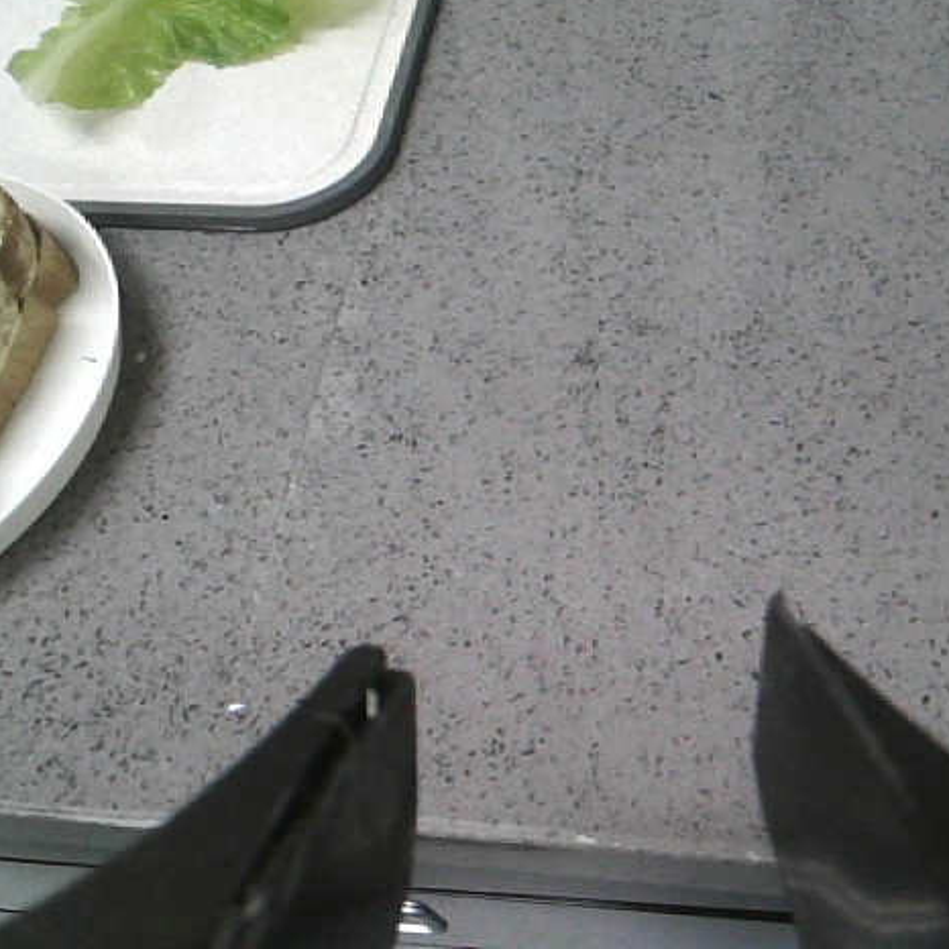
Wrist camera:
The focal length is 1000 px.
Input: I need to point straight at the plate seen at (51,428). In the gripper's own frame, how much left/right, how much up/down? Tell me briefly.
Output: It's 160 mm to the left and 36 mm down.
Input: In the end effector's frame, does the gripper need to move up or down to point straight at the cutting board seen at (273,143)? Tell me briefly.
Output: You'd move up.
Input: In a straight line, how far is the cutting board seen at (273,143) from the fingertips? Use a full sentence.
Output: The gap between the jaw tips and the cutting board is about 314 mm.
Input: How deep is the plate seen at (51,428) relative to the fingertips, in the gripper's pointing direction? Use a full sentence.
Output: Along where the gripper points, the separation between its tips and the plate seen at (51,428) is 192 mm.
